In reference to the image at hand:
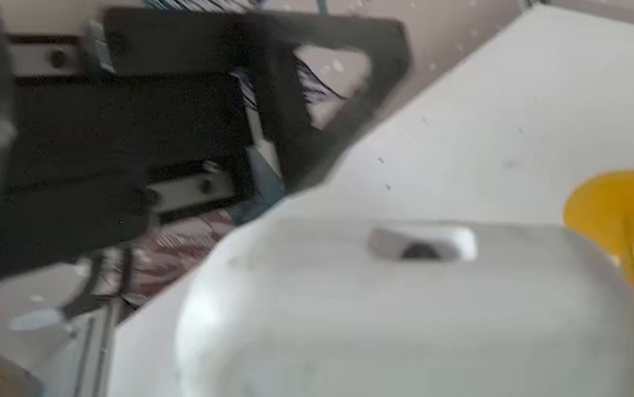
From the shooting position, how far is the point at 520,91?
1.841 ft

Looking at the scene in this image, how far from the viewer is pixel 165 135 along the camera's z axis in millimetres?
185

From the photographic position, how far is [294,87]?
194 mm

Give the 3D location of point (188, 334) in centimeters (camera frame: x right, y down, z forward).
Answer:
(-1.3, 1.3, 5.8)

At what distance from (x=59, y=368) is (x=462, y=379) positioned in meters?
0.782

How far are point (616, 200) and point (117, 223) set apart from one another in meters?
0.298

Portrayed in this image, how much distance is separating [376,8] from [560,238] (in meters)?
0.692

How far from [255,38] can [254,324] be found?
0.155 m

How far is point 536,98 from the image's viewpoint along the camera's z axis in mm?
535

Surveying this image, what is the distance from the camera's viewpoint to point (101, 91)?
0.173m

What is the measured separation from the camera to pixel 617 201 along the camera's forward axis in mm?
317

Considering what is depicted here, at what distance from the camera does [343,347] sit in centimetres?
5.3

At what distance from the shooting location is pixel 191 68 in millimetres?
186

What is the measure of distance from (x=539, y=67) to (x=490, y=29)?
7.85 inches

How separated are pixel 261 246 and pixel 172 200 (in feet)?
0.451

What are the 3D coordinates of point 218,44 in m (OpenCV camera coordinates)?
(-0.034, -0.052, 0.192)

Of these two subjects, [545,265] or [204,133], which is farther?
[204,133]

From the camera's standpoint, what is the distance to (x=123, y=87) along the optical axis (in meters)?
0.177

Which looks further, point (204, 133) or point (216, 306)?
point (204, 133)

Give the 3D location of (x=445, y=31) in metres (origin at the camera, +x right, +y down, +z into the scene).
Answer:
(0.191, -0.229, 0.733)
